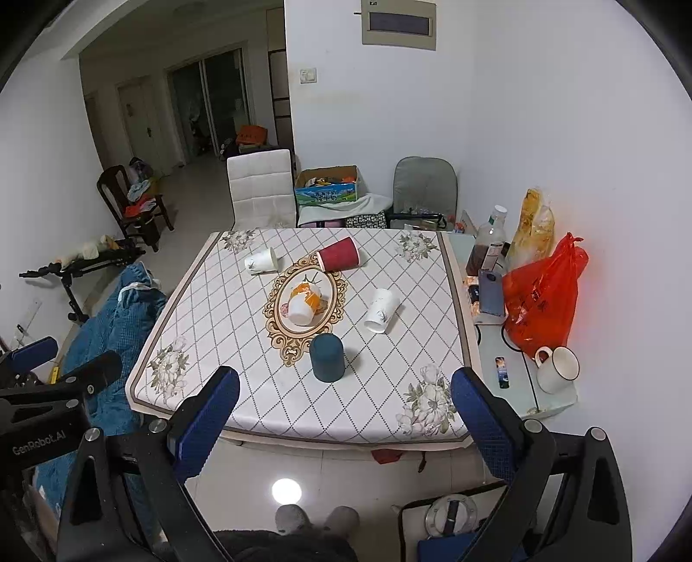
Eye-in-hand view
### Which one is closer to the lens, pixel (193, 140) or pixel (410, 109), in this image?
pixel (410, 109)

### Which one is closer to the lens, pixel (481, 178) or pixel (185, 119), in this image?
pixel (481, 178)

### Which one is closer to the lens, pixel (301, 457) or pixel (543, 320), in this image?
pixel (543, 320)

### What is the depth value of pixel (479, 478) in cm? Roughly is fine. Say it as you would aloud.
ninety-five centimetres

